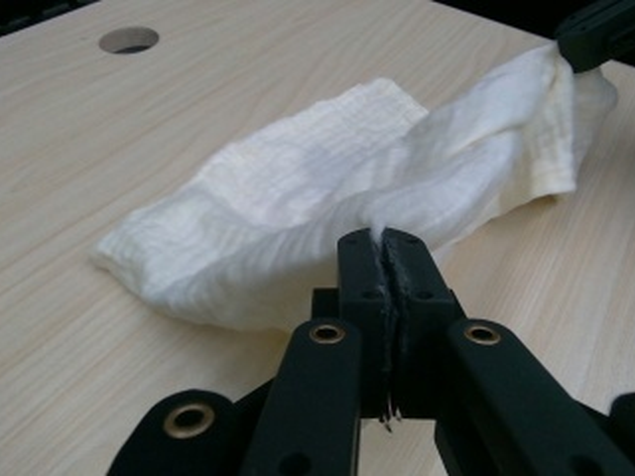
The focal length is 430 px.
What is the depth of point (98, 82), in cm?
32.9
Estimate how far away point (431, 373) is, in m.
0.081
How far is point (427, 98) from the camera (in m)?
0.339
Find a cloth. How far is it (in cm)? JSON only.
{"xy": [336, 189], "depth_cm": 24.7}
